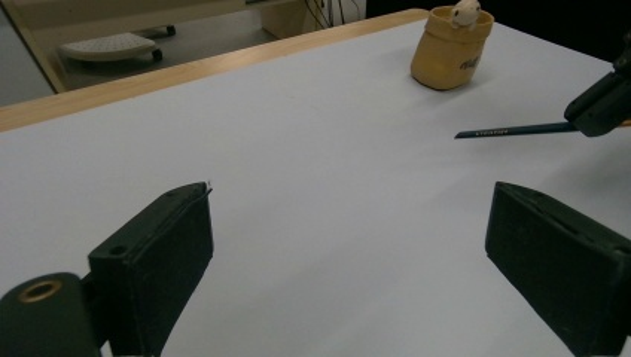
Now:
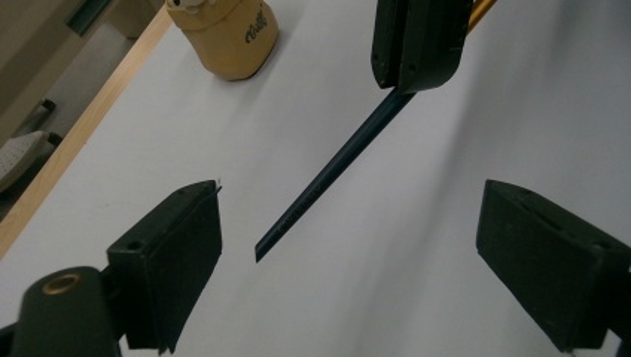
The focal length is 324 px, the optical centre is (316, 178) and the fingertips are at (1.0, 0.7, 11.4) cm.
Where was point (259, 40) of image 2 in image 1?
[465, 73]
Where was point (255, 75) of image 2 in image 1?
[443, 91]
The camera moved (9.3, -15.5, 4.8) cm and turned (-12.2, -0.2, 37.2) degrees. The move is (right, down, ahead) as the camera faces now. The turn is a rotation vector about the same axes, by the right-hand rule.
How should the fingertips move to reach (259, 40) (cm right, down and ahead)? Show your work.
In image 1: (465, 73)
Lens distortion: small
Corrected for the turn = (465, 73) rotated by (12.2, 0.2, -37.2) degrees = (356, -88)
Parallax in y = -88 - 40 = -128 px
Pixels from centre = -88 - 178 = -266 px
Depth = (focal length × move down - pixels from centre × move ahead) / parallax = (324 × (-15.5) - (-266) × 4.8) / (-128) = (-5022 - (-1276.8)) / (-128) = -3745.2 / (-128) = 29.3 cm
Right of the camera = (x - centre x) × depth / focal length = (259 - 316) × 29.3 / 324 = -5.2 cm
Down from the camera = (y - centre y) × depth / focal length = (40 - 178) × 29.3 / 324 = -12.5 cm
From the fingertips = (right, down, depth) - fingertips = (-5.2, -12.5, 29.3) - (1.0, 0.7, 11.4) = (-6.2, -13.2, 17.9) cm
If I closed now, would that point be between the fingertips? no
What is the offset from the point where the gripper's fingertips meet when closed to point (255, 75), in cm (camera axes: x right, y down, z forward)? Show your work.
In image 1: (443, 91)
Lens distortion: small
Corrected for the turn = (443, 91) rotated by (12.2, 0.2, -37.2) degrees = (348, -53)
Parallax in y = -53 - 75 = -128 px
Pixels from centre = -53 - 178 = -231 px
Depth = (focal length × move down - pixels from centre × move ahead) / parallax = (324 × (-15.5) - (-231) × 4.8) / (-128) = (-5022 - (-1108.8)) / (-128) = -3913.2 / (-128) = 30.6 cm
Right of the camera = (x - centre x) × depth / focal length = (255 - 316) × 30.6 / 324 = -5.8 cm
Down from the camera = (y - centre y) × depth / focal length = (75 - 178) × 30.6 / 324 = -9.7 cm
From the fingertips = (right, down, depth) - fingertips = (-5.8, -9.7, 30.6) - (1.0, 0.7, 11.4) = (-6.8, -10.4, 19.2) cm
If I closed now, would that point be between the fingertips? no
